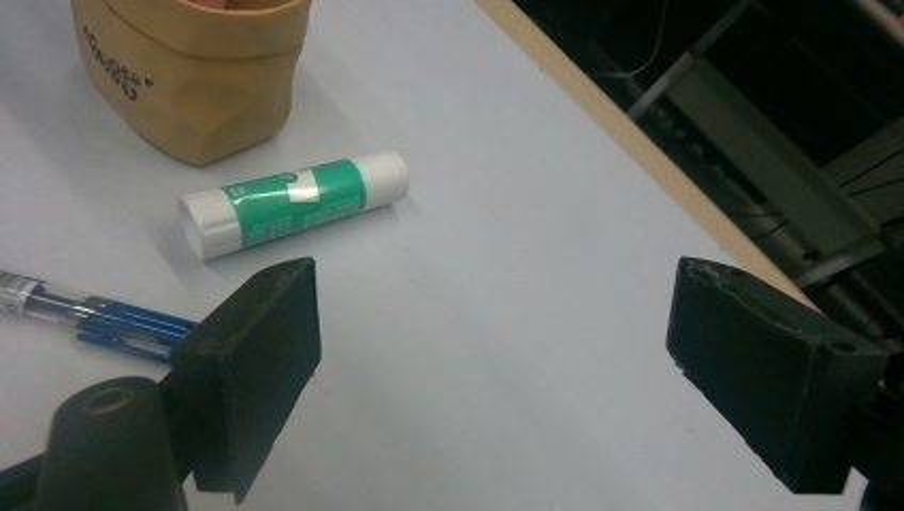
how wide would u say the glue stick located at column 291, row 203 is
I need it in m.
about 0.024 m
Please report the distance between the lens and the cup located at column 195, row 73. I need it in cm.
about 16.0 cm
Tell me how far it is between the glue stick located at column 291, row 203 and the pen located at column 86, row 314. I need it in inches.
about 3.0 in
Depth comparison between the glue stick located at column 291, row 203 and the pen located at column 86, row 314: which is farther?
the glue stick
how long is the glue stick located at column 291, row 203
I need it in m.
about 0.096 m
